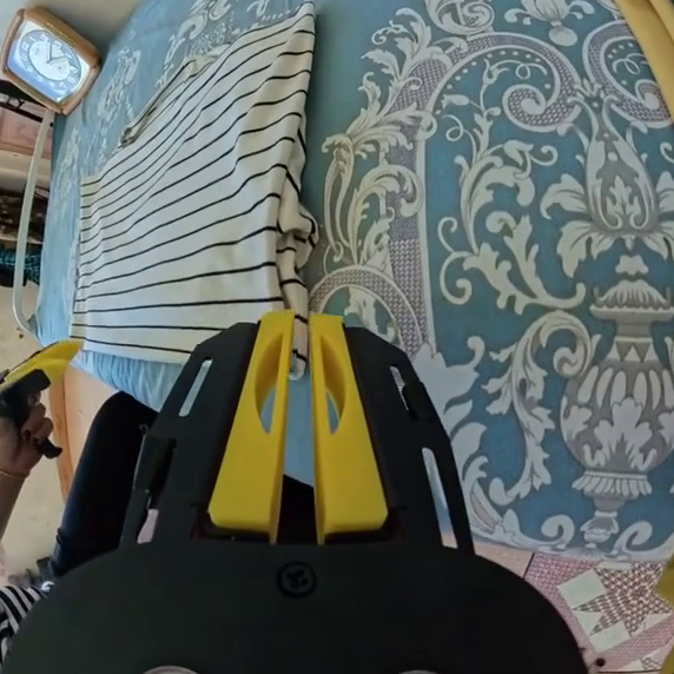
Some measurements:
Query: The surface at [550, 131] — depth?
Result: Approximately 16.3 cm
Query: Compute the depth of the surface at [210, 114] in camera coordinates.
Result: Approximately 31.5 cm
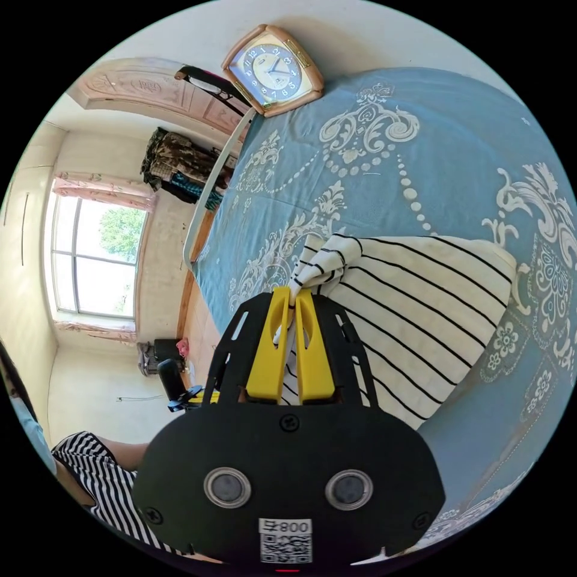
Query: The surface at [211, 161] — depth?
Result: Approximately 151.6 cm
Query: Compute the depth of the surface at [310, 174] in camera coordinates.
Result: Approximately 35.7 cm
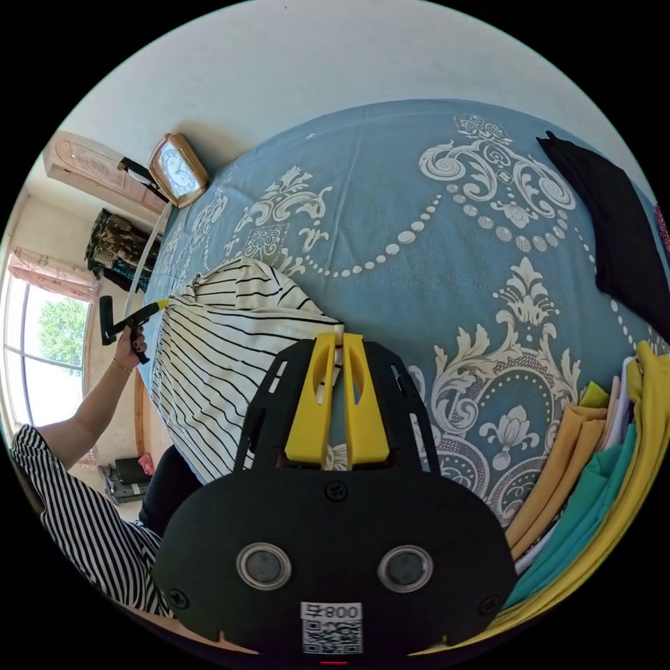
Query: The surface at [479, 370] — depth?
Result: Approximately 16.4 cm
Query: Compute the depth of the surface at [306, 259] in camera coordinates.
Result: Approximately 29.2 cm
